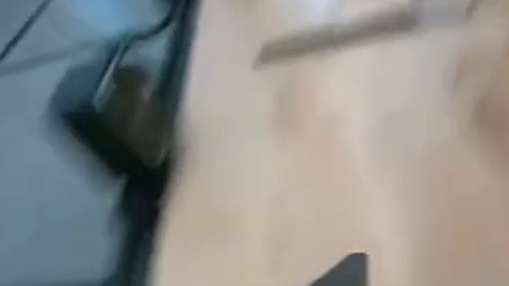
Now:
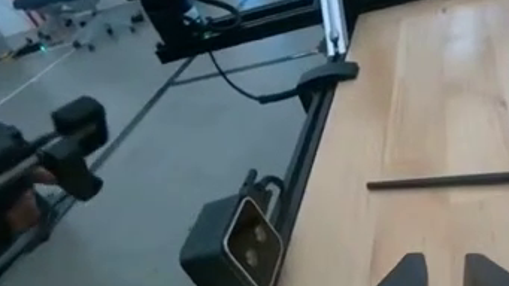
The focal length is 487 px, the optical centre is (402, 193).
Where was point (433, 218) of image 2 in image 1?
[333, 71]
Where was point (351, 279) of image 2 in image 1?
[256, 138]
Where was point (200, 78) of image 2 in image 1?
[38, 64]
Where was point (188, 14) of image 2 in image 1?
out of view
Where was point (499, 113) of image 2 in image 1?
out of view
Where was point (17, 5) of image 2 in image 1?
out of view
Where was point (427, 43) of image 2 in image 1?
out of view
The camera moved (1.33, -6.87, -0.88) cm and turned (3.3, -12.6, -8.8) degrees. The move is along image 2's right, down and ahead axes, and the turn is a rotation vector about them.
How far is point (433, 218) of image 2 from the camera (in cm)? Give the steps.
In image 1: (333, 71)
Lens distortion: small
Without the rotation = (333, 71) rotated by (-3.3, 12.6, 8.8) degrees = (457, 100)
Parallax in y = 100 - 218 = -118 px
Pixels from centre = 100 - 193 = -93 px
Depth = (focal length × move down - pixels from centre × move ahead) / parallax = (487 × (-6.87) - (-93) × (-0.88)) / (-118) = (-3345.69 - 81.84) / (-118) = -3427.53 / (-118) = 29.0 cm
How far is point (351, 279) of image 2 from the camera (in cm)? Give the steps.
In image 1: (256, 138)
Lens distortion: small
Without the rotation = (256, 138) rotated by (-3.3, 12.6, 8.8) degrees = (375, 155)
Parallax in y = 155 - 279 = -124 px
Pixels from centre = 155 - 193 = -38 px
Depth = (focal length × move down - pixels from centre × move ahead) / parallax = (487 × (-6.87) - (-38) × (-0.88)) / (-124) = (-3345.69 - 33.44) / (-124) = -3379.13 / (-124) = 27.3 cm
